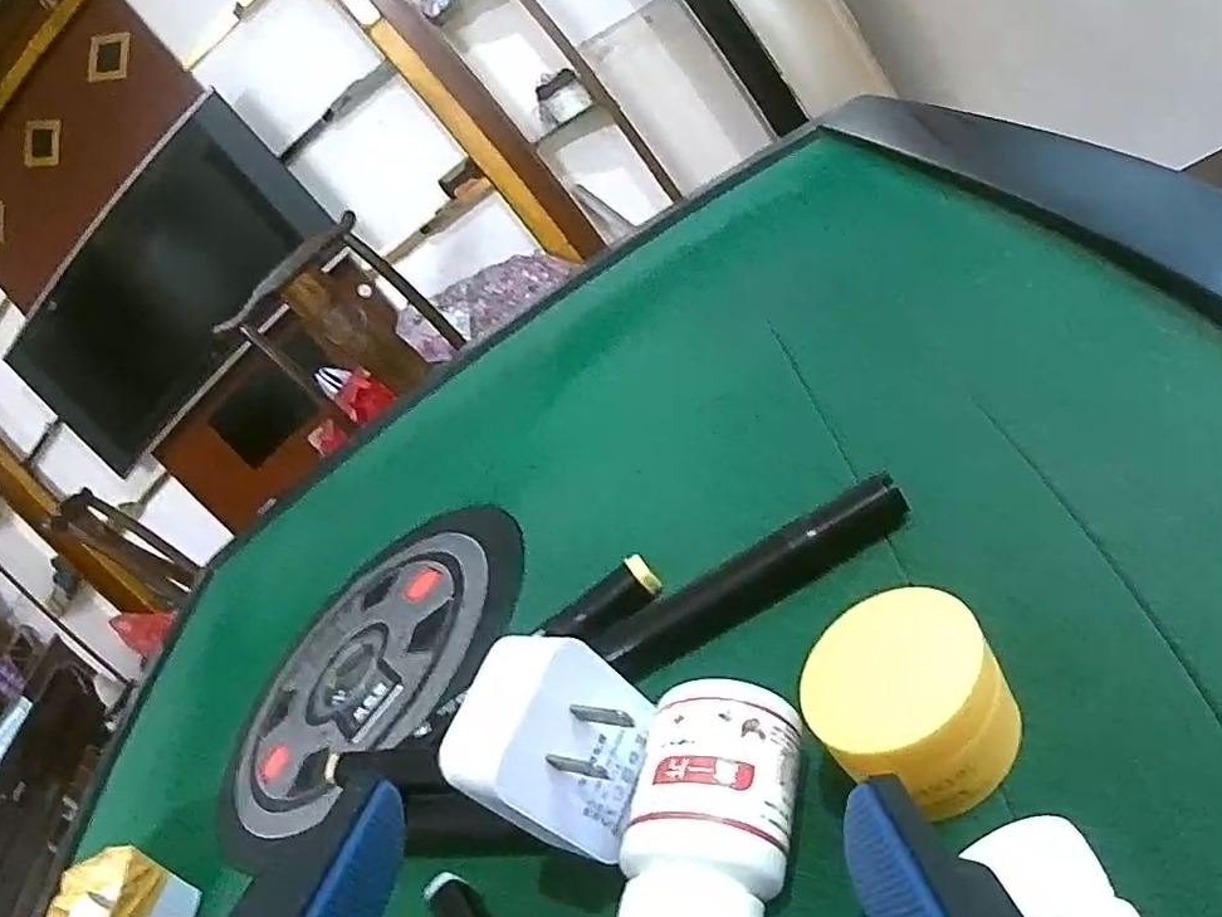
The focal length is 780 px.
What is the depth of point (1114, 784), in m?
0.128
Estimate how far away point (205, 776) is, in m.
0.425
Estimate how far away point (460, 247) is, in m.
2.161
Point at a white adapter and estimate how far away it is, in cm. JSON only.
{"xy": [550, 731], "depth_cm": 16.3}
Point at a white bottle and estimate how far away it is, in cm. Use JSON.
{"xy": [717, 788], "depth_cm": 15.4}
